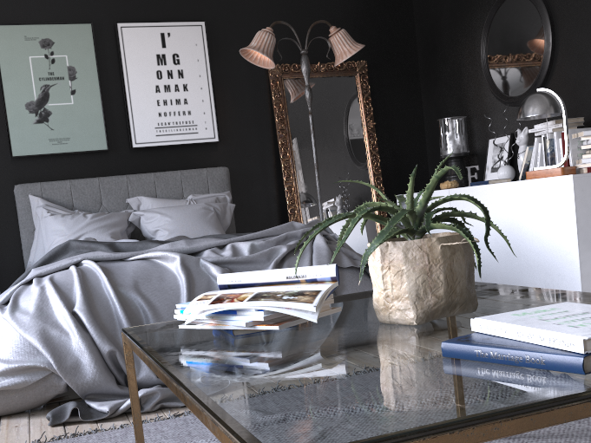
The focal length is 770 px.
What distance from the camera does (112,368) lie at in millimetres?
3725

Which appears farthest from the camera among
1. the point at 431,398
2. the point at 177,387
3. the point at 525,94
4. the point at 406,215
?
the point at 525,94

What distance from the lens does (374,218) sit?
5.79 feet

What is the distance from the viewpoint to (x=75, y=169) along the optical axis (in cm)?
658

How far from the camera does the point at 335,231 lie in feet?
23.6

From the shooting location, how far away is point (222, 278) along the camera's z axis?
2.01 metres

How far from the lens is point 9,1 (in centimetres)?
645

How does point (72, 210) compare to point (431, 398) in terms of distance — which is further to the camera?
point (72, 210)

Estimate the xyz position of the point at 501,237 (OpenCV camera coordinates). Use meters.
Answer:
(1.48, 0.12, 5.49)

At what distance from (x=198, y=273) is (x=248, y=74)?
10.9 feet

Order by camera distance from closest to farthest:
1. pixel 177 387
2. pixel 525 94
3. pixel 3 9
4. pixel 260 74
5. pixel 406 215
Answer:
pixel 177 387, pixel 406 215, pixel 525 94, pixel 3 9, pixel 260 74

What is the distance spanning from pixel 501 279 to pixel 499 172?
2.92 ft

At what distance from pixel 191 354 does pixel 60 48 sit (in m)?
5.43

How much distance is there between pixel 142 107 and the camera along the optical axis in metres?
6.73

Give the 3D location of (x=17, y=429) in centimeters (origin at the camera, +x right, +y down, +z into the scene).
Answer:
(-126, 94, 346)

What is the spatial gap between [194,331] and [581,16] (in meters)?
4.49

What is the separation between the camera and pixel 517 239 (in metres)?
5.31

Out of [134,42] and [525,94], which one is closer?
[525,94]

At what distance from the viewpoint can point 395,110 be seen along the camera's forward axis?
7589mm

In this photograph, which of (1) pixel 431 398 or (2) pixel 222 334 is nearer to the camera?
(1) pixel 431 398

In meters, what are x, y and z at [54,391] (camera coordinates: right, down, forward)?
(-1.17, 0.83, 3.71)

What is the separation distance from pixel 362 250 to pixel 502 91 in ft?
6.34

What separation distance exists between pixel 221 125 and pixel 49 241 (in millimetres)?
1918
